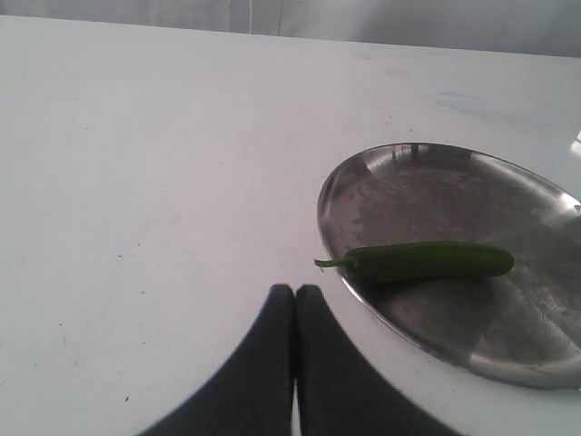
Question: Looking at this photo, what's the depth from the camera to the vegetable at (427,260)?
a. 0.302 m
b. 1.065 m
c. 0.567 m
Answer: a

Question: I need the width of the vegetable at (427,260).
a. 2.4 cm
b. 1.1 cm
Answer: a

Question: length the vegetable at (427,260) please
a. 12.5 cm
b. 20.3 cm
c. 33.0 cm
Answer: a

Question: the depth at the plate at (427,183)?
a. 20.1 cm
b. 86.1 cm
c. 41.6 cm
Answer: c

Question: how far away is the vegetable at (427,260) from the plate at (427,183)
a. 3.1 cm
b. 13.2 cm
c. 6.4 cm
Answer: b

